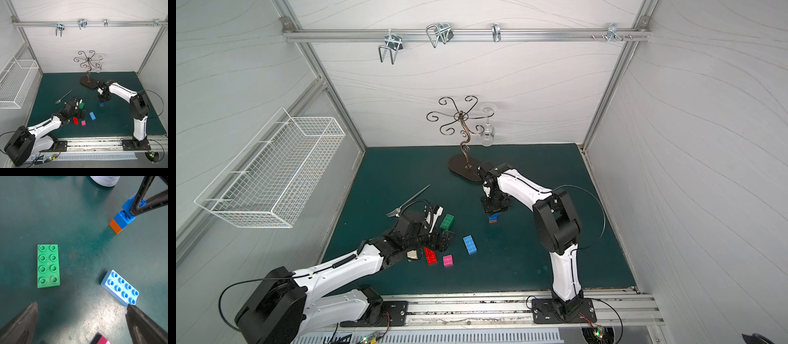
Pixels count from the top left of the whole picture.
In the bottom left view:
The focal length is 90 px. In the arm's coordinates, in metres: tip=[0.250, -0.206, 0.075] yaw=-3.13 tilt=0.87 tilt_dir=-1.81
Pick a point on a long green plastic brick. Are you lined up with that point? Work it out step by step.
Long green plastic brick: at (48, 265)
Spot straight below the gripper: (71, 305)
Error right in the picture ≈ -0.040 m
Error up in the picture ≈ 0.053 m
Picture right, in the arm's axes = (cos(yaw), sin(yaw)) = (cos(-3.13), sin(-3.13)) = (-1.000, -0.012)
Picture up, in the arm's axes = (-sin(yaw), cos(yaw)) = (0.012, -1.000)
Move = error right × picture right + error up × picture up = -0.040 × (-1.000, -0.012) + 0.053 × (0.012, -1.000) = (0.041, -0.053) m
New position = tip + move = (0.250, -0.206) + (0.041, -0.053) = (0.291, -0.259) m
Length of the move = √(0.041² + (-0.053)²) = 0.067 m
Lined up (within 0.02 m)? 0.067 ≥ 0.02, so no
